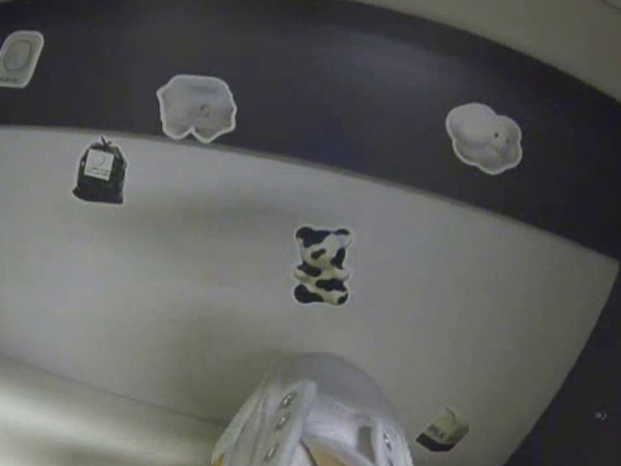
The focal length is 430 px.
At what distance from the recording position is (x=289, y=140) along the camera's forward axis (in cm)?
22.4

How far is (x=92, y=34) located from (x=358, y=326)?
0.866ft

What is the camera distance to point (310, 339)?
0.812 feet

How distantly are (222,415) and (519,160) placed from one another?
0.272m

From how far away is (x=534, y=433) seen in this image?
254 millimetres

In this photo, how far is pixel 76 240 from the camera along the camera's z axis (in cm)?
23.5

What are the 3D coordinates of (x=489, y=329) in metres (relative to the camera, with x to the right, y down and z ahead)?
(0.118, 0.063, 0.245)

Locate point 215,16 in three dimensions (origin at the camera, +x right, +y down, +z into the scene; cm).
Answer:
(-4.5, -14.6, 20.8)

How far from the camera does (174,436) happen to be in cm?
23.2

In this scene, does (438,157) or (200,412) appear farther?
(200,412)

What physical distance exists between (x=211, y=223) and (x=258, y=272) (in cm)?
4.3

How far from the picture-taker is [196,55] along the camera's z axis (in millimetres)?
214

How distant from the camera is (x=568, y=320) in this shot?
0.792ft

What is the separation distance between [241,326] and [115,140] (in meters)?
0.150

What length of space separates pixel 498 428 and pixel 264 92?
300 millimetres

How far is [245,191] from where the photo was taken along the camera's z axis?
230mm

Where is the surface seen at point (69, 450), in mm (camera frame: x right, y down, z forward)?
(-140, 145, 185)

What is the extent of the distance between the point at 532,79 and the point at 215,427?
33.6 cm

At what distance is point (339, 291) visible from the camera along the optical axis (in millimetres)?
242

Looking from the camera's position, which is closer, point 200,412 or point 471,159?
point 471,159
